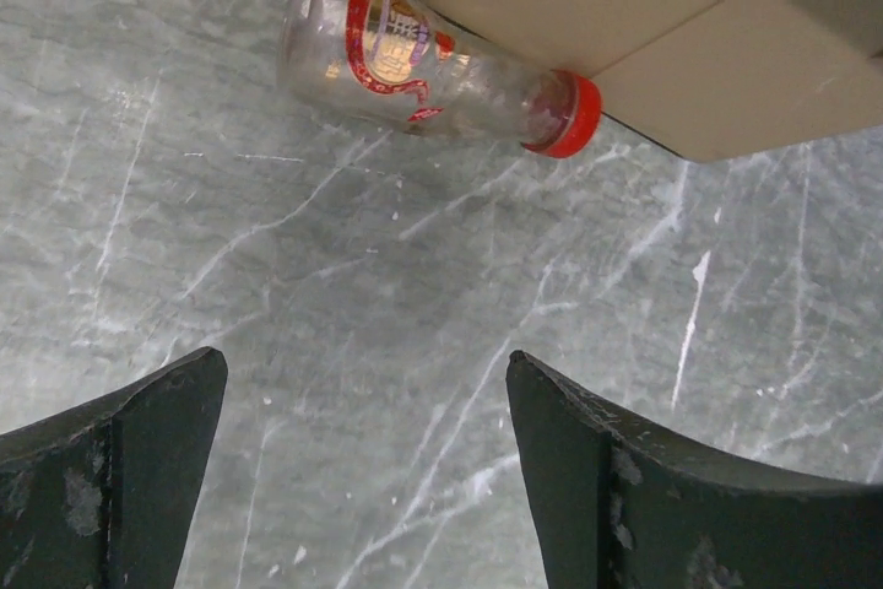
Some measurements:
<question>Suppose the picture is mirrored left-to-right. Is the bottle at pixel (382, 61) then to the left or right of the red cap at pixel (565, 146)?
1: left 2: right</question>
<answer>2</answer>
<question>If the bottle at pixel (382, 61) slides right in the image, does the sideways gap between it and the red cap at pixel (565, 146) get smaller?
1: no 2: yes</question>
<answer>2</answer>
